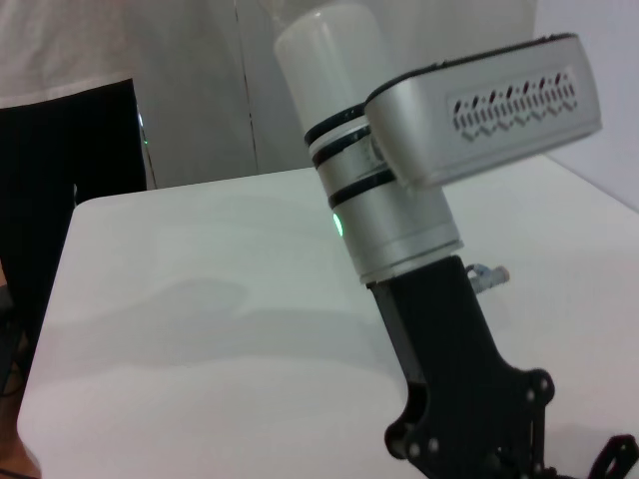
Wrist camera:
As for the point at (x=491, y=26) and the point at (x=602, y=265), the farther away is the point at (x=491, y=26).
Seen from the camera, the person at (x=60, y=150) lies at a depth of 141.3cm.
The distance between the lens and the point at (x=446, y=418) is 27.7cm.
The range from the camera to the point at (x=584, y=276) is 54.4cm.
The depth of the point at (x=586, y=41) is 66.2cm.
In the real scene, the point at (x=602, y=265) and the point at (x=415, y=219) are separated by 35.0cm, point to point.
Measured from the camera, the point at (x=75, y=431) is 41.3cm away.
The estimated distance from the person at (x=60, y=150) to the point at (x=586, y=41) is 117.0cm.
